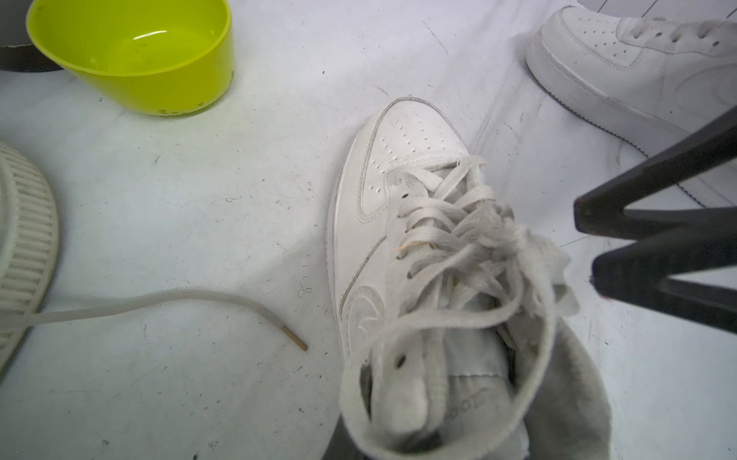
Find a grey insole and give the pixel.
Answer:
[475, 397]

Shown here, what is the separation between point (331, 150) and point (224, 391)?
0.165 metres

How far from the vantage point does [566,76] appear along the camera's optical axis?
0.270m

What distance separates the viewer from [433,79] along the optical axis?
26.4 centimetres

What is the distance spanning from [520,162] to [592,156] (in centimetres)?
8.6

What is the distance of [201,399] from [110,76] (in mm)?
182

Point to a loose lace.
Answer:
[161,298]

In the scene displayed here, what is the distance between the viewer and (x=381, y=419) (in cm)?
6.3

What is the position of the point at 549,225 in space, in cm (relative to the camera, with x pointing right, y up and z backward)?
(14.4, 0.4, -21.9)

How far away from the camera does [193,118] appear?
0.656ft

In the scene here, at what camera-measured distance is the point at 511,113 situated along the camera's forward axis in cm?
26.4

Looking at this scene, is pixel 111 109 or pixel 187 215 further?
pixel 111 109

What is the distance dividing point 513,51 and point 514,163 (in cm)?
16.0

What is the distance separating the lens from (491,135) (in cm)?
24.7

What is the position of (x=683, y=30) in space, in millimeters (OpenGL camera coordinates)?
(256, 159, -217)

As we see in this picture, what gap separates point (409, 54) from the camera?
0.272 meters

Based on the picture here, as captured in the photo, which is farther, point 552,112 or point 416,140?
point 552,112

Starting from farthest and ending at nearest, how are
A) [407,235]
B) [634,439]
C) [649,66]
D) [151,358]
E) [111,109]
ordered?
[649,66]
[111,109]
[634,439]
[151,358]
[407,235]

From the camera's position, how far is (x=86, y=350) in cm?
13.6
